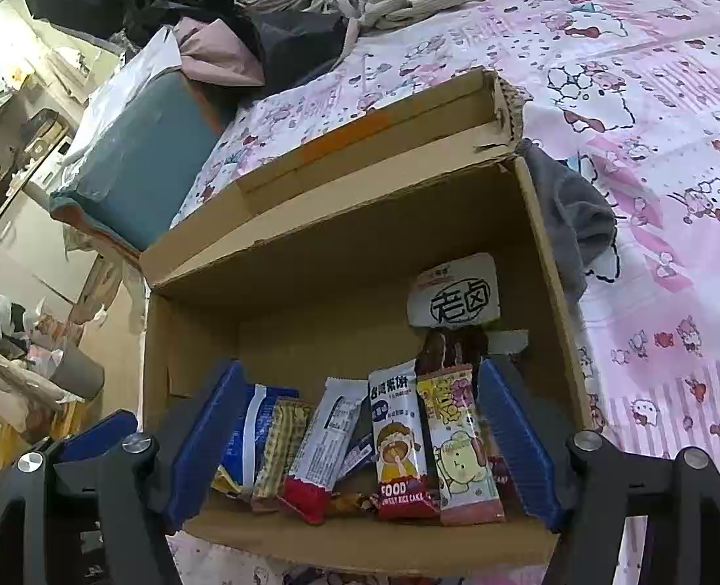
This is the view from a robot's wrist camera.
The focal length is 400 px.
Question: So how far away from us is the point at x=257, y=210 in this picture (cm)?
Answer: about 43.0 cm

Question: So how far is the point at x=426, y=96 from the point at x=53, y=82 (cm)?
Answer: about 323.2 cm

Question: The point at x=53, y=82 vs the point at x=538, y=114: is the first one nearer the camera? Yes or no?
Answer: no

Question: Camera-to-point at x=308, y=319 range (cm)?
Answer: about 33.3 cm

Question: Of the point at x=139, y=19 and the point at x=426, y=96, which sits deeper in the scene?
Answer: the point at x=139, y=19

